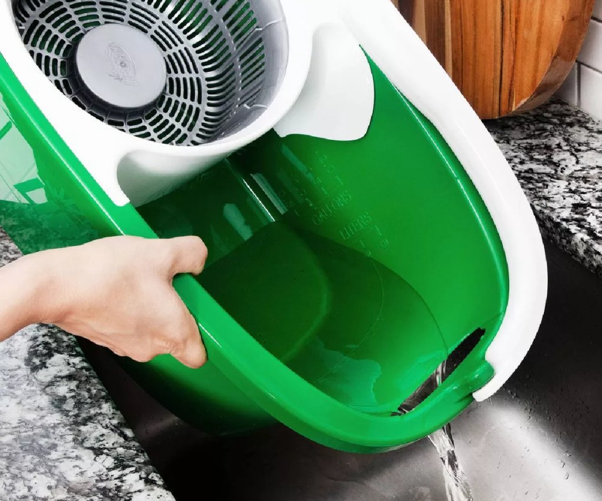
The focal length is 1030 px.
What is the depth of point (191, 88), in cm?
97.8
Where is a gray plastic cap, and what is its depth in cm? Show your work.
Pixel: (121, 66)
Edges: (81, 40), (160, 93)
Size in the image = √((160 - 81)² + (93 - 40)²) = 95 px
Physical size ≈ 8.5 cm
Distance from the camera = focal length · physical size / size in the image = 1030 · 8.5 / 95 = 92.2 cm
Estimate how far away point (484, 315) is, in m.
0.897
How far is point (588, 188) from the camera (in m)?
1.001
